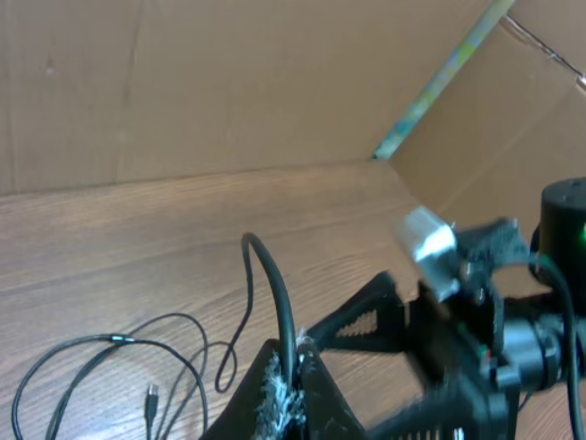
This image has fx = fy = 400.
(1) Please verify whether the lens is less than 640 millimetres from the point at column 381, row 76. Yes or no?
Solution: No
(2) depth from camera for the point at column 197, row 302
Use a full sentence.
Solution: The camera's distance to the point at column 197, row 302 comes out to 622 millimetres.
(3) Measure how far the point at column 197, row 302 and the point at column 150, row 154 are from each other. Use a full sentence.
Solution: In the real scene, the point at column 197, row 302 and the point at column 150, row 154 are separated by 271 millimetres, point to point.
(4) What is the depth value of the point at column 238, row 77? Use a full sentence.
Solution: The camera's distance to the point at column 238, row 77 comes out to 654 millimetres.
(5) Which is at a greater distance from the camera, the point at column 166, row 84 or the point at column 150, row 154? Use a full sentence.
Solution: Seen from the camera, of the point at column 166, row 84 and the point at column 150, row 154 the further one is the point at column 150, row 154.
